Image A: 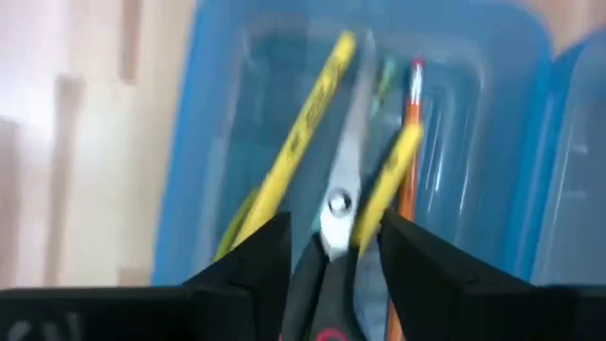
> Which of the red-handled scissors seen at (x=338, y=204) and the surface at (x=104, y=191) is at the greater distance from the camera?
surface at (x=104, y=191)
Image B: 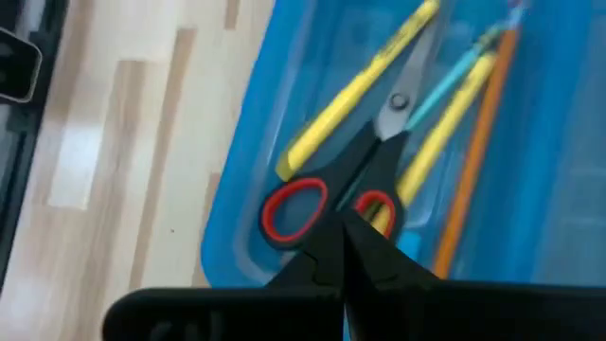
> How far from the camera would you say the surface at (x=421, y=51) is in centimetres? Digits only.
18.3
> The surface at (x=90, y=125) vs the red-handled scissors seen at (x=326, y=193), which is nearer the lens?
red-handled scissors seen at (x=326, y=193)
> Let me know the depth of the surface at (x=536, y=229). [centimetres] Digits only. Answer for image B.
15.7
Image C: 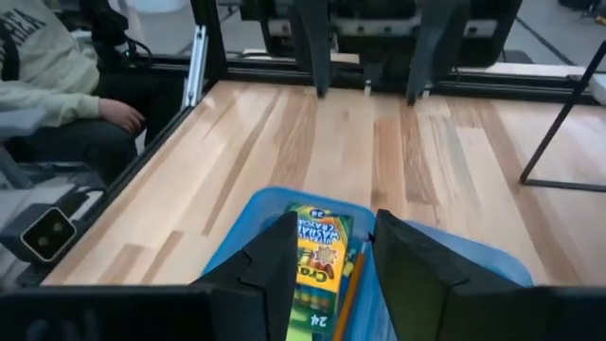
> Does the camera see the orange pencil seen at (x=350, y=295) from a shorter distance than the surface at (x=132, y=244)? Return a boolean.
true
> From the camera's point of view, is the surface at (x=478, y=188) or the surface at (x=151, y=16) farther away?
surface at (x=151, y=16)
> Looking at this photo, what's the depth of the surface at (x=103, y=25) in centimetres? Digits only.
60.2
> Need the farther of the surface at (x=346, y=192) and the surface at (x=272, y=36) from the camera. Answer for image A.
surface at (x=272, y=36)
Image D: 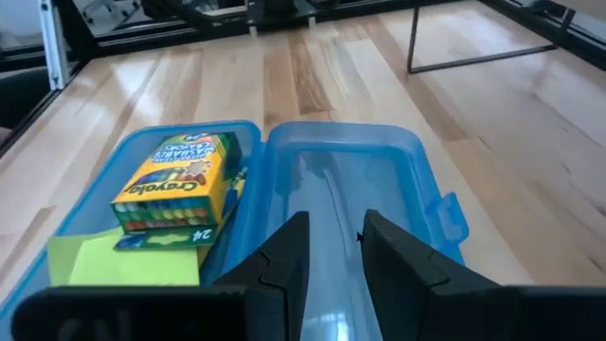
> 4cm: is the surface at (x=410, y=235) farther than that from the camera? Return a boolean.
true
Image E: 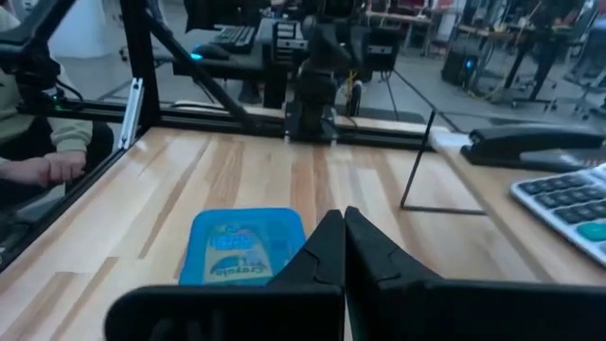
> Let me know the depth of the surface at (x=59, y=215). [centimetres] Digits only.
42.4
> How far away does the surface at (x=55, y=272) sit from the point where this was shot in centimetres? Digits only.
34.9
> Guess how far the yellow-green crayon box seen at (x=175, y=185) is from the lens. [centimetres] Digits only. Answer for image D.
21.7
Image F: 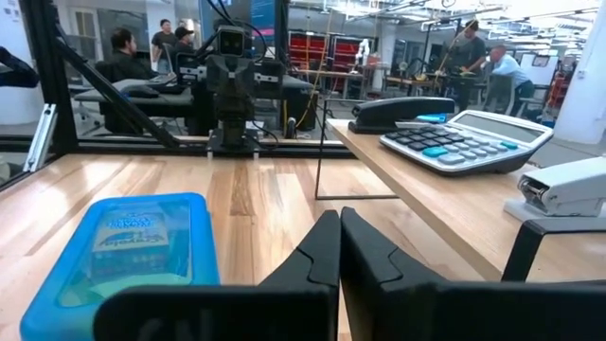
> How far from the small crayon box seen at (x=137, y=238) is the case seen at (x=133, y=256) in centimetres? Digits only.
2.7
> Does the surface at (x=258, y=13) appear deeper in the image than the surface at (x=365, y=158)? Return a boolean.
true
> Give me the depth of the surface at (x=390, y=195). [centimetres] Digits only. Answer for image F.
60.0
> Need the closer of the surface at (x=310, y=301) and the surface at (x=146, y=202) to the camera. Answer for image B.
surface at (x=310, y=301)
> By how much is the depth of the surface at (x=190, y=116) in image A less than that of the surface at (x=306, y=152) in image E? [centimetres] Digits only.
51.1
